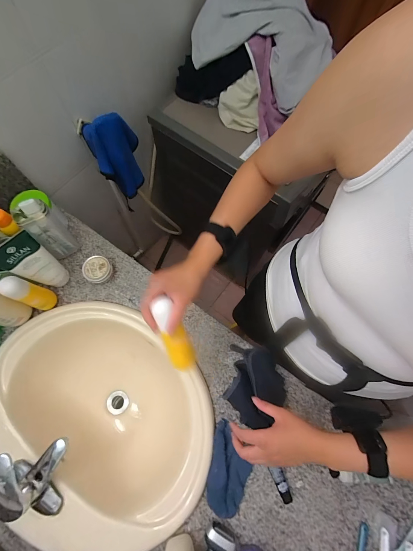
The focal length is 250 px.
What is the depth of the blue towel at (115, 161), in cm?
76.3
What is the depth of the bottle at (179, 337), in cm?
41.7
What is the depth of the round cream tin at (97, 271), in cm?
64.3
